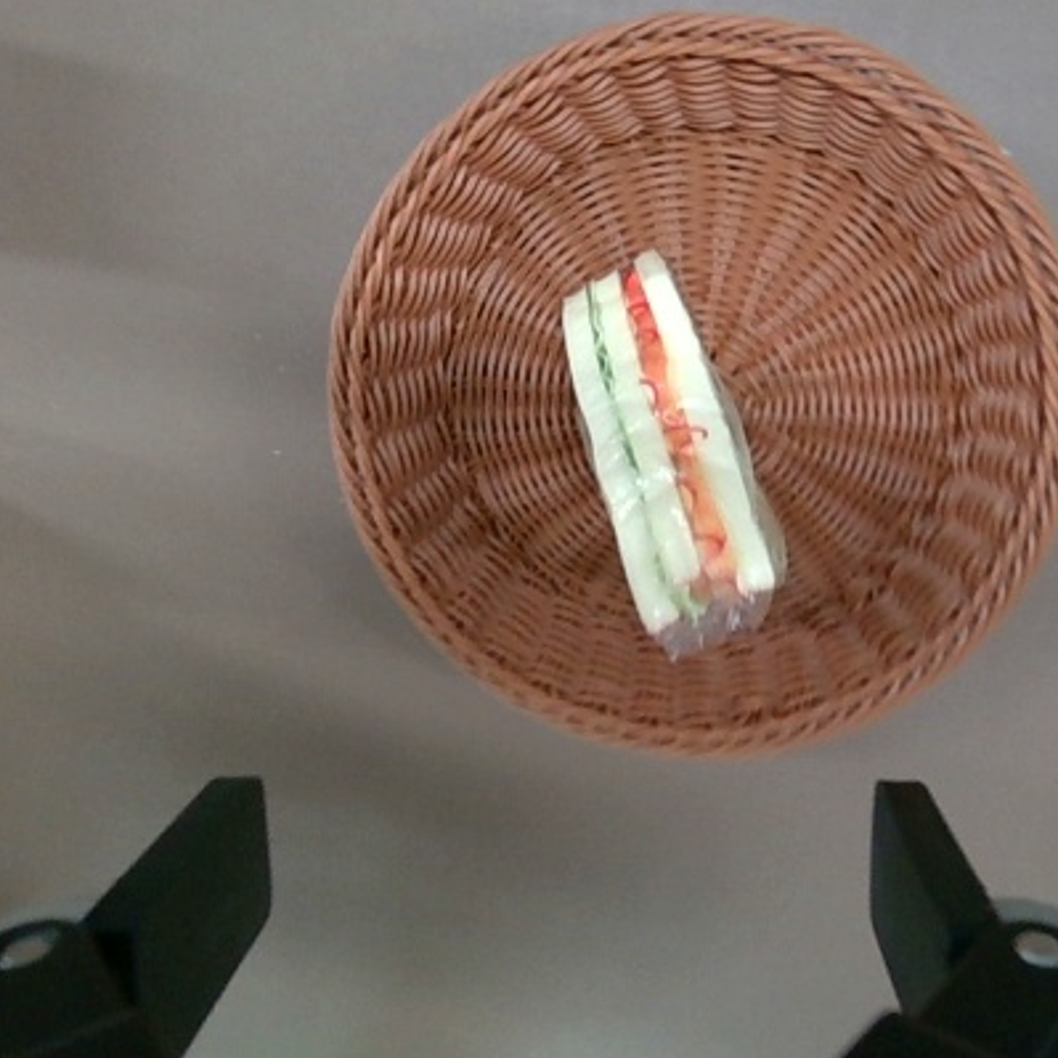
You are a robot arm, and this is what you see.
Q: In which direction, left or right, would the basket @ <910, 213> travel across the frame if it were taken away from the middle?
A: Right.
Q: If held right in front of the wrist camera, which would block less of the view, the basket @ <910, 213> or the sandwich?
A: The sandwich.
Q: Is the statement that the basket @ <910, 213> outsizes the sandwich in real life untrue?
A: No.
